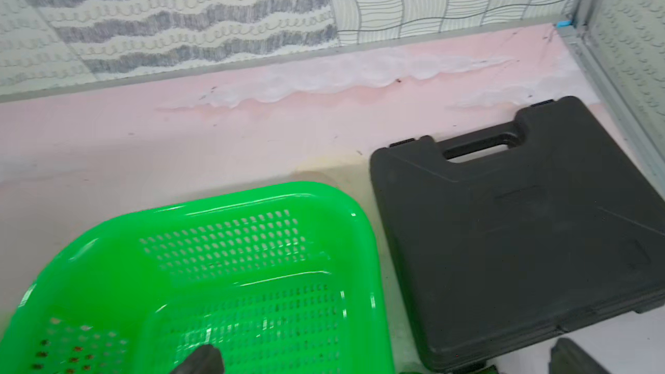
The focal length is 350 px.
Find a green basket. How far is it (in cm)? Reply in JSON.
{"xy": [248, 272], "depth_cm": 33.8}
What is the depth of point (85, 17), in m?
0.511
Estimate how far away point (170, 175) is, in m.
0.442
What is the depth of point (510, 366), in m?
0.288
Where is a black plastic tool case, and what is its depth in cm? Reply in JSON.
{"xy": [539, 241], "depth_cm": 27.8}
